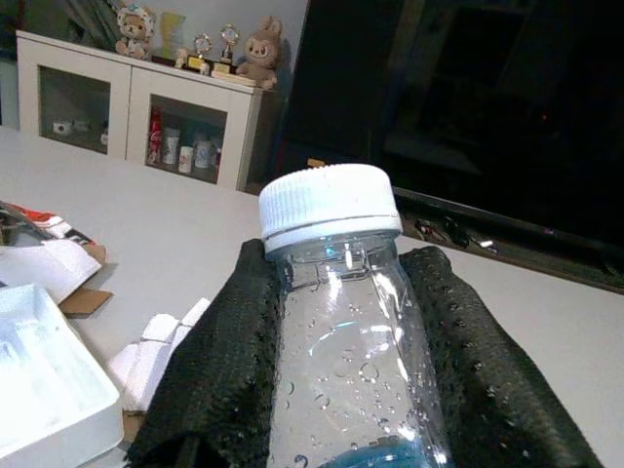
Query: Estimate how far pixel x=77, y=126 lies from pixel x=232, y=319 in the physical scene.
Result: Roughly 134.1 cm.
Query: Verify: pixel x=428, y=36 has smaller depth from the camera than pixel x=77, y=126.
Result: Yes.
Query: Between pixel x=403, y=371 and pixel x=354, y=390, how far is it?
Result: Approximately 1.0 cm.
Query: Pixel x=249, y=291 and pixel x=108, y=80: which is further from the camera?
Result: Pixel x=108, y=80 lies farther out.
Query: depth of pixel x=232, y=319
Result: Its depth is about 6.9 cm.
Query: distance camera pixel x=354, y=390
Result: The depth is 7.6 cm.
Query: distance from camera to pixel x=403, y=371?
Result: Maybe 7.5 cm.
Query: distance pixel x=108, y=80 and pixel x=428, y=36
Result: ~85.1 cm
